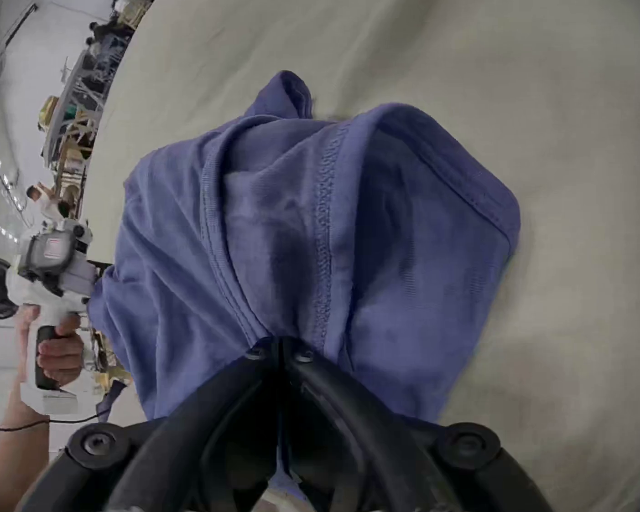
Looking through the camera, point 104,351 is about 41.7 inches away.
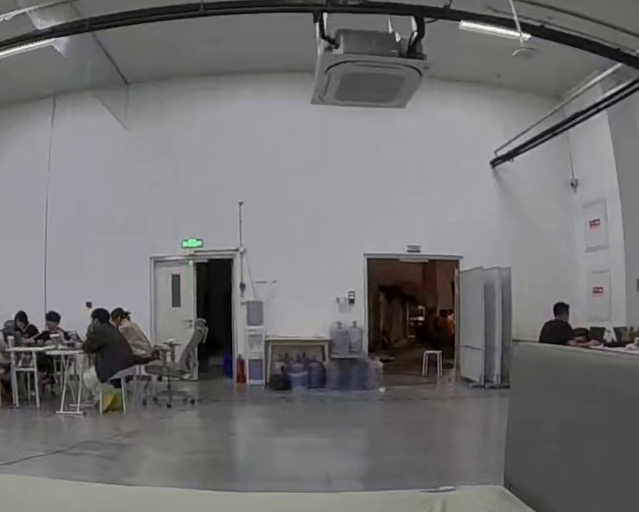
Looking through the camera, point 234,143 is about 295.8 inches away.
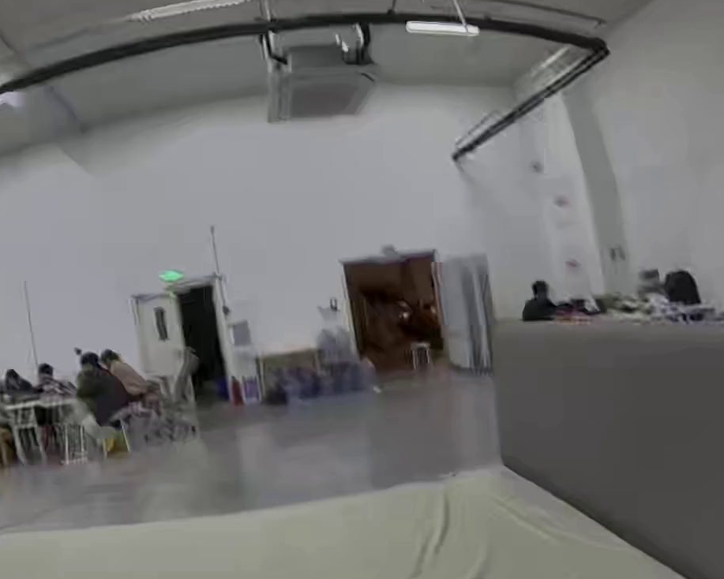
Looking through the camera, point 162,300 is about 270.1 inches away.
